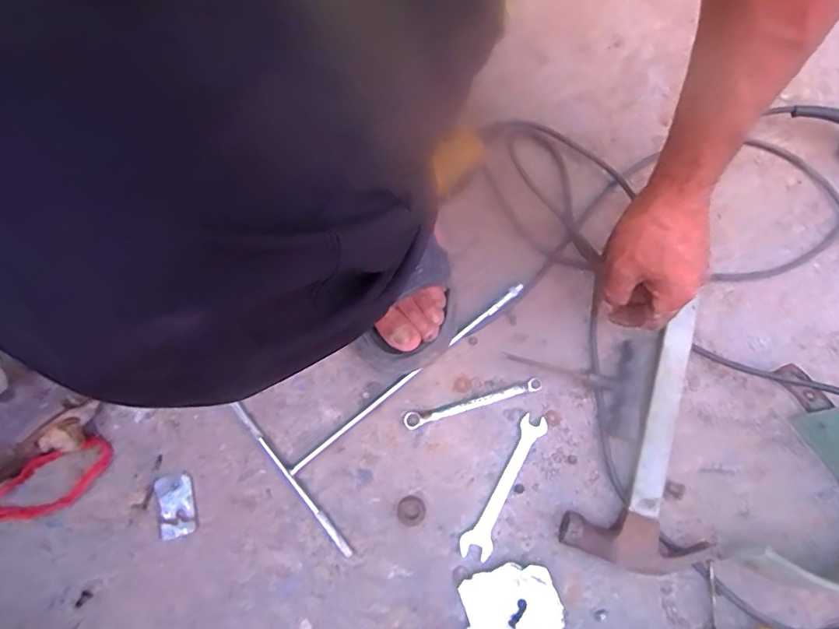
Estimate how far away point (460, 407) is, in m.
0.511
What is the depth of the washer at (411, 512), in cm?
49.3
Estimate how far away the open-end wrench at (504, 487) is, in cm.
49.6
